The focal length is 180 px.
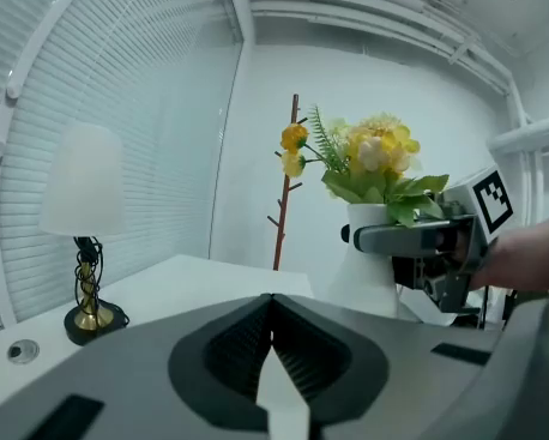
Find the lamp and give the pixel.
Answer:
(84, 197)

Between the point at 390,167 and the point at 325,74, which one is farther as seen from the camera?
the point at 325,74

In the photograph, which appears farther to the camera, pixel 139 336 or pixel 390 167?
pixel 390 167

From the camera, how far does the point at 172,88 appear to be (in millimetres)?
561

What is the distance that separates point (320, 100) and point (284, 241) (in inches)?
48.70

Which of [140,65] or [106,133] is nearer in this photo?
[106,133]

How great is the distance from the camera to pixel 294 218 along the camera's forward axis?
1391mm

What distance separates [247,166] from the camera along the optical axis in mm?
1399

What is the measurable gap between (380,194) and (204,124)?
1002 mm

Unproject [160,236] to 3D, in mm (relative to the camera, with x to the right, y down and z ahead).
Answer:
(-479, 78, 685)

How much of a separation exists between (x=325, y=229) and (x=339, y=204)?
22.6 centimetres

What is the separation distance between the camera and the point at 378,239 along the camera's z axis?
0.547 ft

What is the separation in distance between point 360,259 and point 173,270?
673mm

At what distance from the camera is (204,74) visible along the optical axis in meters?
0.750

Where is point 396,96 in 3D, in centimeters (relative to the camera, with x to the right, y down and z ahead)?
(116.4, -113.4, 129.7)

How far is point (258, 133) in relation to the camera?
1.379 m

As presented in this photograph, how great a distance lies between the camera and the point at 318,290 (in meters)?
1.426

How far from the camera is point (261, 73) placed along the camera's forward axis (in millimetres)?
1349
